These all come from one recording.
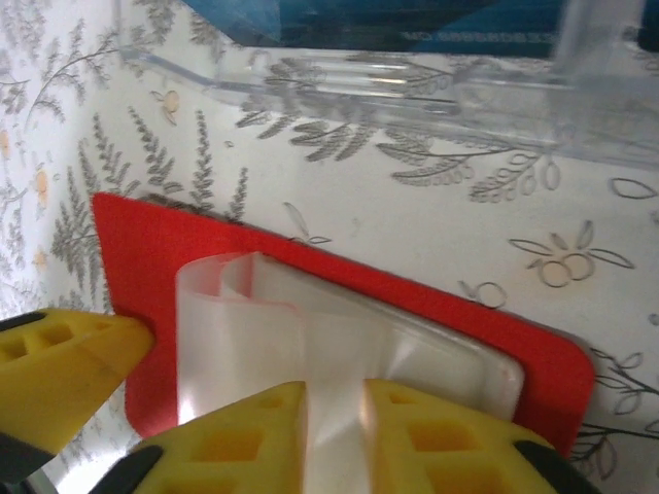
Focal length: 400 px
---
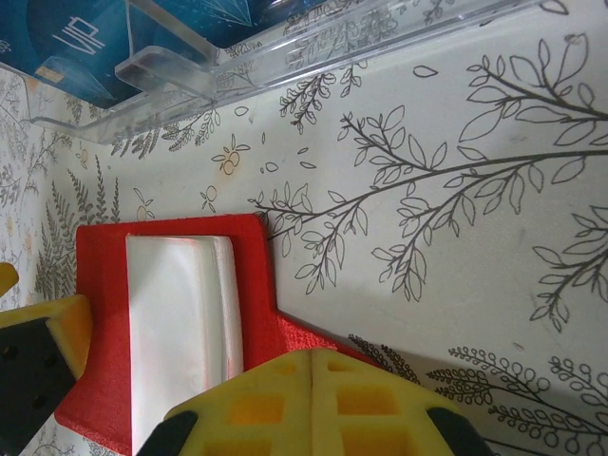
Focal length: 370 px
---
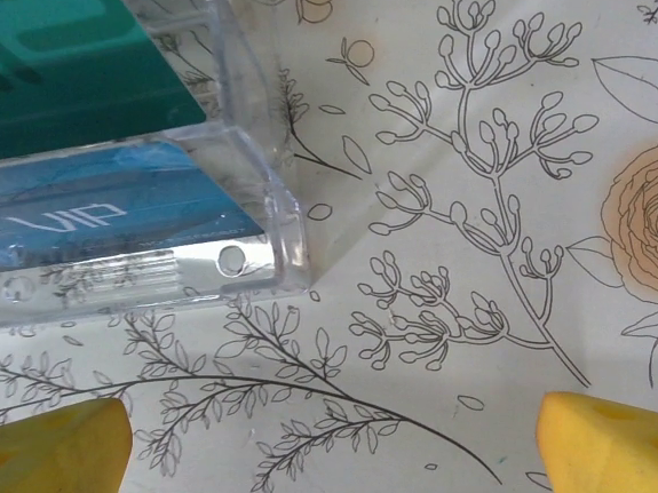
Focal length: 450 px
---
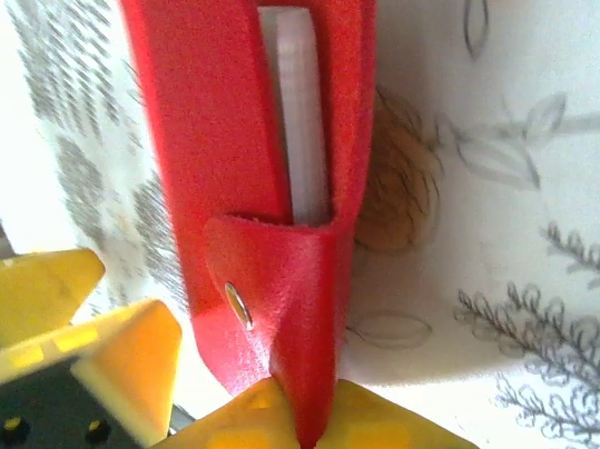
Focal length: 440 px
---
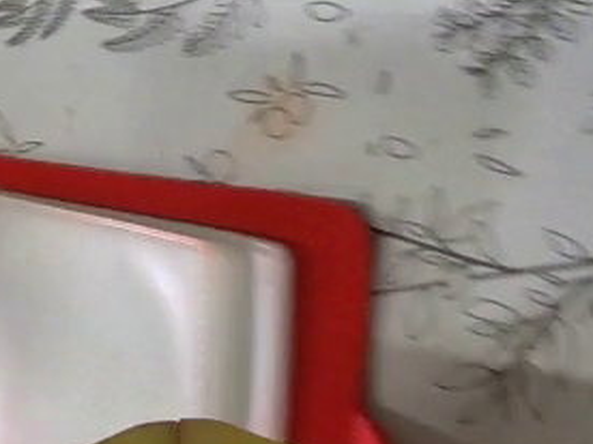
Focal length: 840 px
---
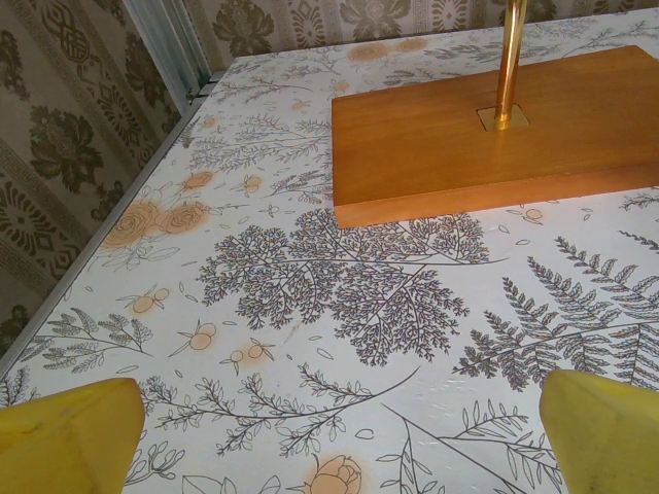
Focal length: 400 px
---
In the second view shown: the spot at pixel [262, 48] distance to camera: 11.0 centimetres
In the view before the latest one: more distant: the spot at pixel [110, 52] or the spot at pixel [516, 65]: the spot at pixel [110, 52]
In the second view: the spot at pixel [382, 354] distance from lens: 8.9 centimetres
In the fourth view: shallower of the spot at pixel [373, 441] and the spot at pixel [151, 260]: the spot at pixel [373, 441]
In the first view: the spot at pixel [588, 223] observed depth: 7.1 centimetres
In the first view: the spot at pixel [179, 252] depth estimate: 13.8 centimetres
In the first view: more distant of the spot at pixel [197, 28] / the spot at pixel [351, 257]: the spot at pixel [197, 28]
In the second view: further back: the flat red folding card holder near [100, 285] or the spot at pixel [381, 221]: the flat red folding card holder near [100, 285]
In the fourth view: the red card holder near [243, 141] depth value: 7.2 centimetres
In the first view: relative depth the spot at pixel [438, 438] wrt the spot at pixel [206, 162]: -5.8 centimetres
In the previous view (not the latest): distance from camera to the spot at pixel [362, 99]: 12.6 centimetres
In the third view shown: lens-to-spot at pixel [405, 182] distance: 11.3 centimetres
